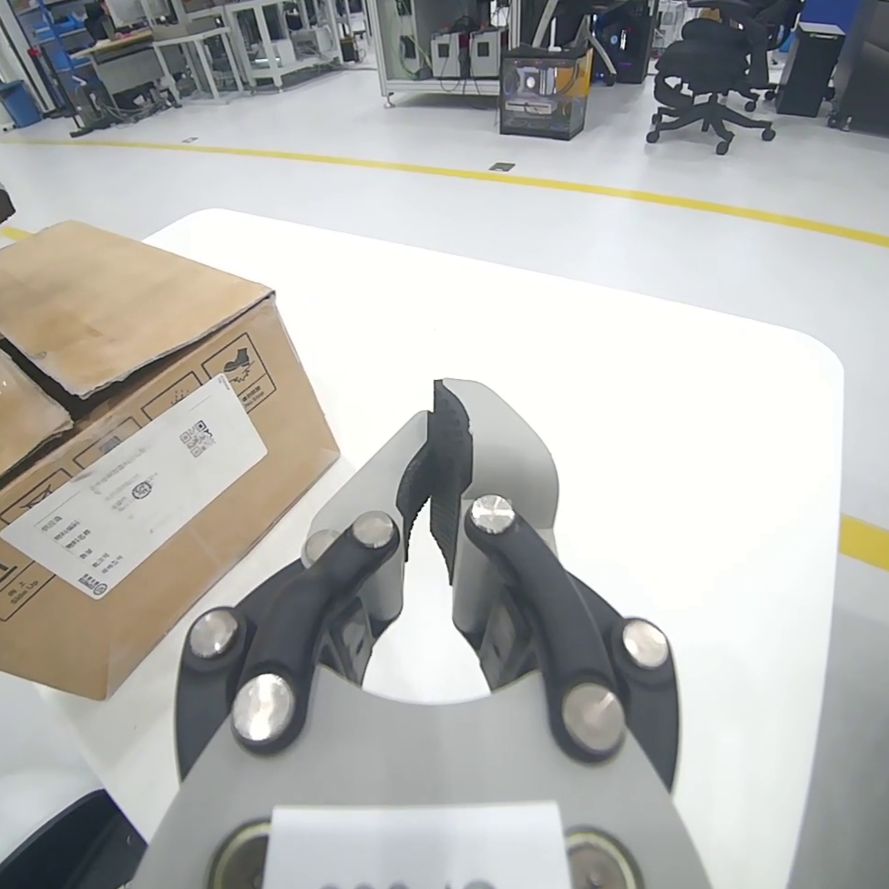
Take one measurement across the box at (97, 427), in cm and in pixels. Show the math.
Physical span ~ 27.2 cm
Endpoints: (16, 674), (157, 249)
Span in pixels = sqrt((157 - 16)**2 + (674 - 249)**2) = 448 px
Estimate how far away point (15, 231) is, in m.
2.539
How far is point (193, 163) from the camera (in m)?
2.976
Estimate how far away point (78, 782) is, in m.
0.496
